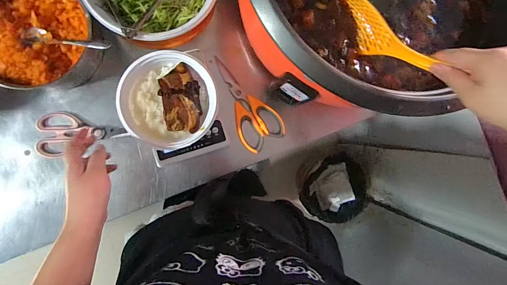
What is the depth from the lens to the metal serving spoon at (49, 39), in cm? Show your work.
Edges: (21, 37), (110, 43)
Actual size across the line of sight ≈ 15.0 cm
Size in pixels = sqrt((110 - 21)^2 + (43 - 37)^2) = 89 px
Focal length ≈ 290 px
Distance = focal length * actual size / size in pixels = 290 * 15.0 / 89 = 48.9 cm
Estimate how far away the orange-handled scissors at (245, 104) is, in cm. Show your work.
Edges: (214, 56), (266, 137)
Actual size across the line of sight ≈ 20.1 cm
Size in pixels = sqrt((266 - 214)^2 + (137 - 56)^2) = 96 px
Distance = focal length * actual size / size in pixels = 290 * 20.1 / 96 = 60.7 cm
